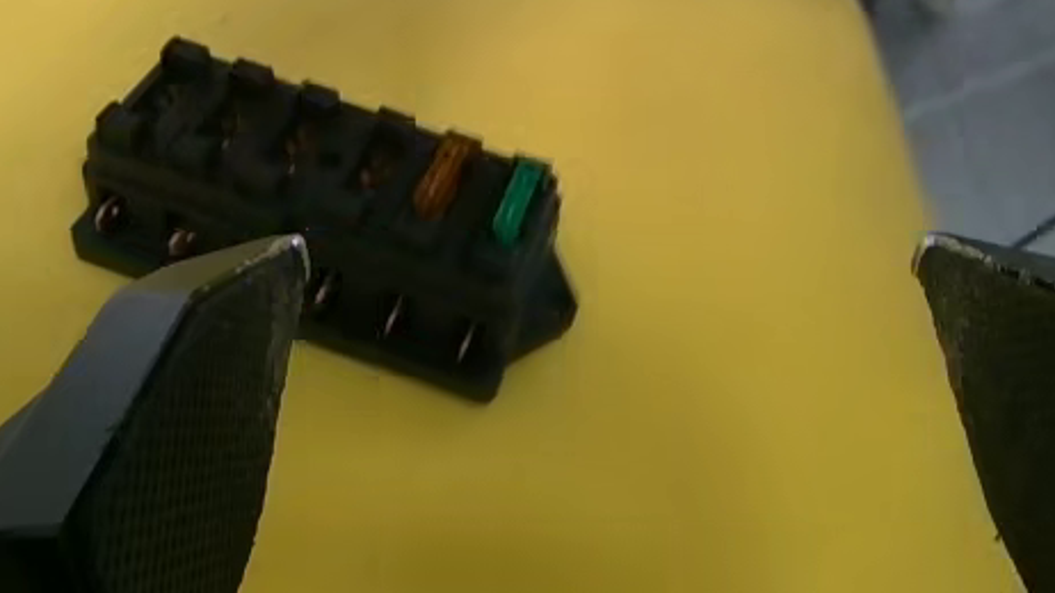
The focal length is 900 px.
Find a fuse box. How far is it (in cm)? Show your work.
Location: (323, 217)
Edge pixels: (94, 129), (576, 305)
Size in the image = √((576 − 94)² + (305 − 129)²) = 513 px
Real size ≈ 10.2 cm
Depth = focal length × real size / size in the image = 900 × 10.2 / 513 = 17.9 cm
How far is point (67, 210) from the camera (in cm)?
19.1
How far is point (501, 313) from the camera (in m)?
0.17
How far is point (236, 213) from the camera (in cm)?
17.0
